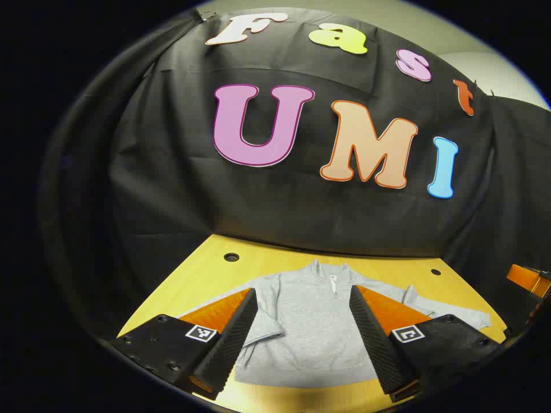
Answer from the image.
Judging by eye, the spot at pixel x=405, y=195 is 51.8 cm from the camera.
Judging by eye, the spot at pixel x=289, y=160 is 53.7 cm from the camera.
Judging by eye, the spot at pixel x=279, y=158 is 53.4 cm from the camera.
Judging by eye, the spot at pixel x=286, y=266 is 55.4 cm from the camera.
Judging by eye, the spot at pixel x=360, y=166 is 51.3 cm from the camera.
Judging by eye, the spot at pixel x=231, y=201 is 62.5 cm from the camera.
The picture puts the spot at pixel x=204, y=330 at a depth of 6.9 cm.
